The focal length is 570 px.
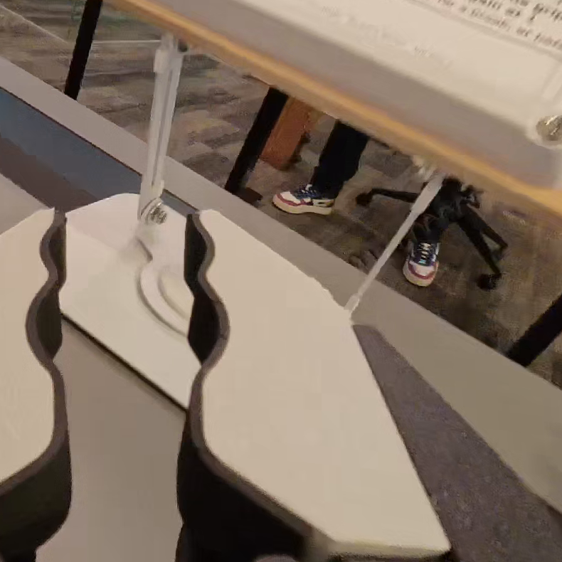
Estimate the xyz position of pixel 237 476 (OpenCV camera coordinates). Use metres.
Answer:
(-0.006, 0.023, 0.070)

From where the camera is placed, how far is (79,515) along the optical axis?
0.695 feet

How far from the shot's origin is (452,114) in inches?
9.02

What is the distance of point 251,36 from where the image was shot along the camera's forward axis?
9.70 inches

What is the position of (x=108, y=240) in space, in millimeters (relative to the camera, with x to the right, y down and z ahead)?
(-118, -27, 366)

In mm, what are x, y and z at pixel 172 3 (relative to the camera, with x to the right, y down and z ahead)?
(-52, -127, 254)

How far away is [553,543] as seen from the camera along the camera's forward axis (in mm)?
74

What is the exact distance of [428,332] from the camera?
0.47 meters

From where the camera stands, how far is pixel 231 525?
72 mm

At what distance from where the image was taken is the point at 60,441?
0.07 meters

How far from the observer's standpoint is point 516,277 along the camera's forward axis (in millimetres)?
2968

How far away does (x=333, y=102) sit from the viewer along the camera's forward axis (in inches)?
9.79
